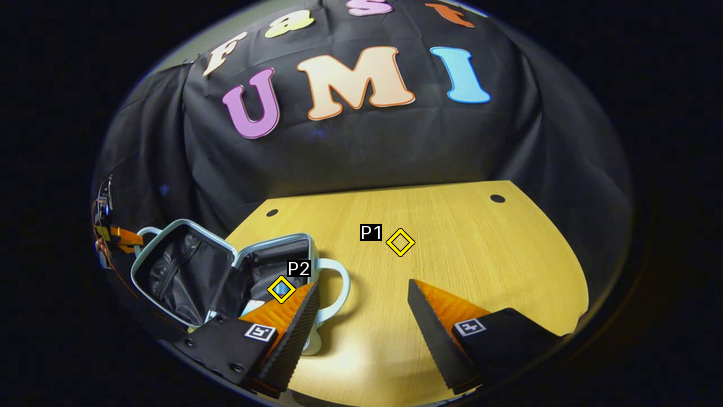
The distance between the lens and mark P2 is 331 millimeters.
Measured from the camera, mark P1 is 450 millimeters away.
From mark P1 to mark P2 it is 318 millimeters.
